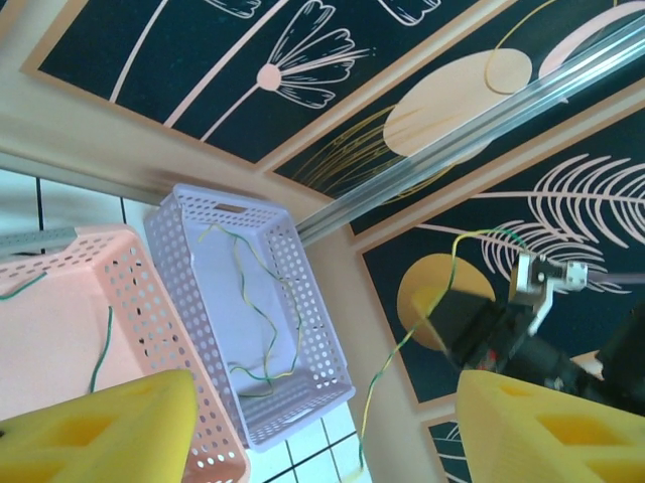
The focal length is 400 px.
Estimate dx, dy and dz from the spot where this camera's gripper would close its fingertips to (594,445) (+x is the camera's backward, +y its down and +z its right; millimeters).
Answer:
(32, -2, 42)

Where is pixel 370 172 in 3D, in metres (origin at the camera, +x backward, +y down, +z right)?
(-0.782, -0.140, 0.098)

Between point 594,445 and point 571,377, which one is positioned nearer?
point 594,445

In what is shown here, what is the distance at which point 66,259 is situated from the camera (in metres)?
0.399

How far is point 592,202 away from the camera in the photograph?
0.625 m

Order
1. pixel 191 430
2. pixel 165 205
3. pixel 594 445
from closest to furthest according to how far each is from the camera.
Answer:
pixel 594 445, pixel 191 430, pixel 165 205

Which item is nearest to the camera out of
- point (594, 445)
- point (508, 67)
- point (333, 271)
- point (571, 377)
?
point (594, 445)

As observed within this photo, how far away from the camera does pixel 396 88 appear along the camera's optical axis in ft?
1.875

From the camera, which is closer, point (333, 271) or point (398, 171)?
point (398, 171)

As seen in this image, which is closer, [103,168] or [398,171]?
[103,168]

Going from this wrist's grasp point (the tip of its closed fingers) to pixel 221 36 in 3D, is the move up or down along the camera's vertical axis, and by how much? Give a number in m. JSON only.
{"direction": "up", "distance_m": 0.248}

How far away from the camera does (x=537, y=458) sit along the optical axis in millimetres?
61

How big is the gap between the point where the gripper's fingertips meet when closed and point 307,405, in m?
0.542

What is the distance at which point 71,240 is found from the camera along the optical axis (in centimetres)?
37.0

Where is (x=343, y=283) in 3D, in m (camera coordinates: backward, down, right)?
(-0.851, 0.084, 0.048)

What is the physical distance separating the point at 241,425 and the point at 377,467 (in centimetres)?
44.7

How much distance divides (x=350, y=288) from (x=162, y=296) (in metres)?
0.483

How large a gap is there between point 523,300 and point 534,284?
1.7 cm

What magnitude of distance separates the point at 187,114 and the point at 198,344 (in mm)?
280

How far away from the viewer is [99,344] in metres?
0.418

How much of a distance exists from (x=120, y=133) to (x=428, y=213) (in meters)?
0.543

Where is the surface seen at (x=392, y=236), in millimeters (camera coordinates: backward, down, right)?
(-806, -14, 145)

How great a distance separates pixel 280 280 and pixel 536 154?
493mm

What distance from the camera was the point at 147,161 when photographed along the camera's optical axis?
54.5cm

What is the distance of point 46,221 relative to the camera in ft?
1.432

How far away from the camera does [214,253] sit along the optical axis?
62.4cm

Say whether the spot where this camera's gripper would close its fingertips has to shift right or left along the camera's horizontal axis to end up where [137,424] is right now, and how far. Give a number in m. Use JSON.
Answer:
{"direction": "left", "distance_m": 0.033}
